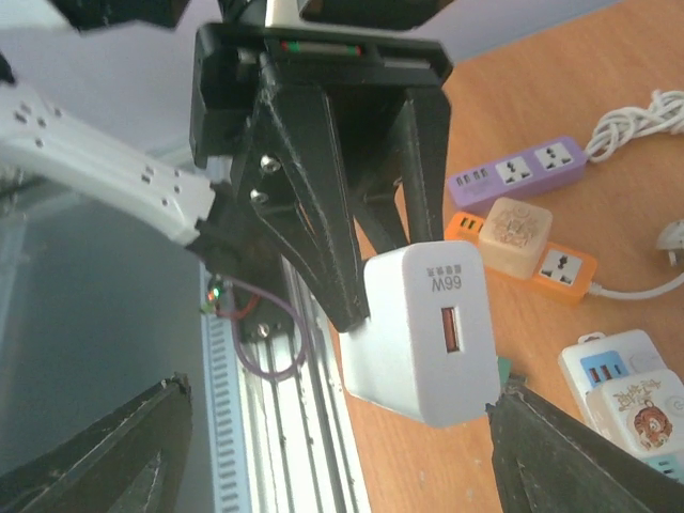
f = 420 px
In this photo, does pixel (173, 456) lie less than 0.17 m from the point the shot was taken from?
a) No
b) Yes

b) Yes

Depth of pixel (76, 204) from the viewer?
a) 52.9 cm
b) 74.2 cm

b) 74.2 cm

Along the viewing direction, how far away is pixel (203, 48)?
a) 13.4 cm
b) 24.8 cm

a) 13.4 cm

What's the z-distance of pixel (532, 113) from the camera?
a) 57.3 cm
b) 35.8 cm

a) 57.3 cm

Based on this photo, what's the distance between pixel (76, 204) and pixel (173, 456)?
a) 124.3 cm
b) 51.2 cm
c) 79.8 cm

c) 79.8 cm

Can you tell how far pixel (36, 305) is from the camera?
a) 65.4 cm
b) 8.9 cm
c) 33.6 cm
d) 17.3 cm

a) 65.4 cm

